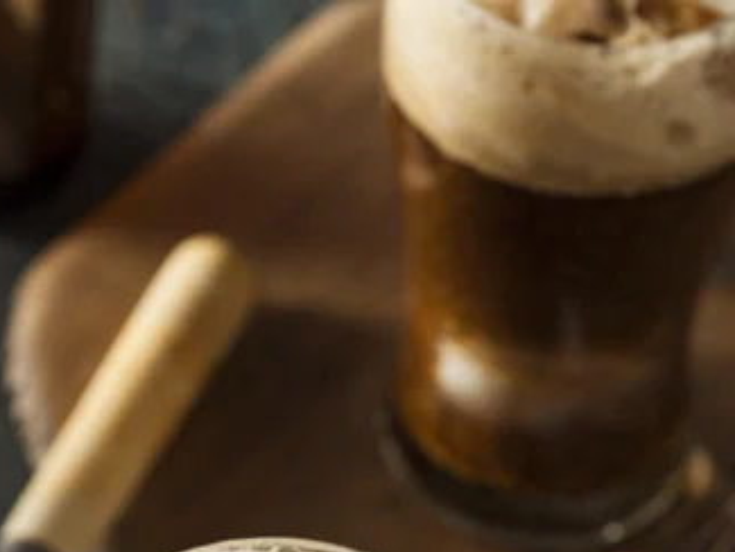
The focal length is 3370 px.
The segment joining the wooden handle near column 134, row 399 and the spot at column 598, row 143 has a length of 0.137 m.
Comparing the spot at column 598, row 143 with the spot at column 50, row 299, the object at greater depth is the spot at column 50, row 299.
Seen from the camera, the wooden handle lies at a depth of 0.822 m.
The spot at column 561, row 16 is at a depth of 0.748 m.
